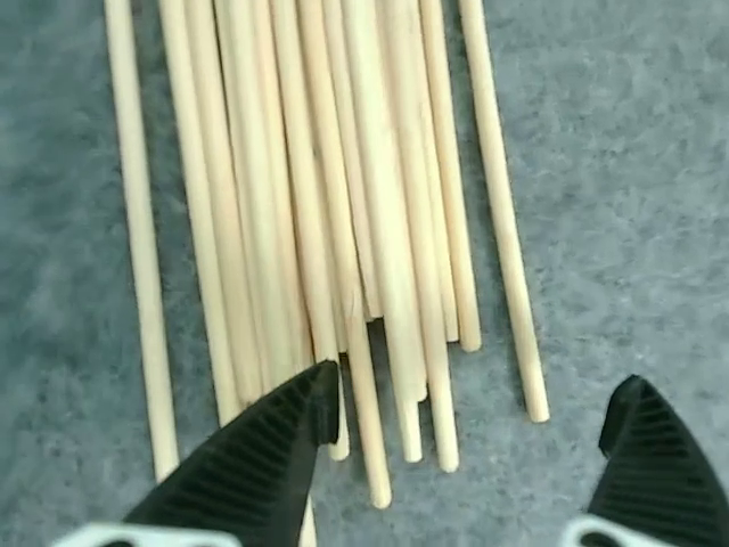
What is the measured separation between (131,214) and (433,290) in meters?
0.074

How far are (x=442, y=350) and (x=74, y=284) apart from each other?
9.2 cm

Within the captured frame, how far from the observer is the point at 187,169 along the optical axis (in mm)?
121

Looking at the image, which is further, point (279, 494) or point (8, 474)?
point (8, 474)

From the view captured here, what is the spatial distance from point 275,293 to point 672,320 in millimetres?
108

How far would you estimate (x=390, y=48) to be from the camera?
12.4 cm

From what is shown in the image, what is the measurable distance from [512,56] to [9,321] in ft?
0.463

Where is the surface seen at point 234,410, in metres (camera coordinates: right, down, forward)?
(-0.035, 0.034, 0.127)

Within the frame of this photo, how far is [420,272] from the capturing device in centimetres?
12.8

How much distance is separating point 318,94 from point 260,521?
0.299 ft

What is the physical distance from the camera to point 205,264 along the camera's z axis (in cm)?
12.3

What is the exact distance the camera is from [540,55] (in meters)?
0.134

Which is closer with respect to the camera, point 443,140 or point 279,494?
point 279,494

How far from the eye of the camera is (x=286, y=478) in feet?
0.292

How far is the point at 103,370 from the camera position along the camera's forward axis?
4.97 inches

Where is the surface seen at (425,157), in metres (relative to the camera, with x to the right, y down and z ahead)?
(0.012, -0.029, 0.127)

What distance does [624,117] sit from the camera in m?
0.137

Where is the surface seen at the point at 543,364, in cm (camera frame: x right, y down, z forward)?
(4.5, 2.4, 13.9)

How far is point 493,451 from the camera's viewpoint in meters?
0.139

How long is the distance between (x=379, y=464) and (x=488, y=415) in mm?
32
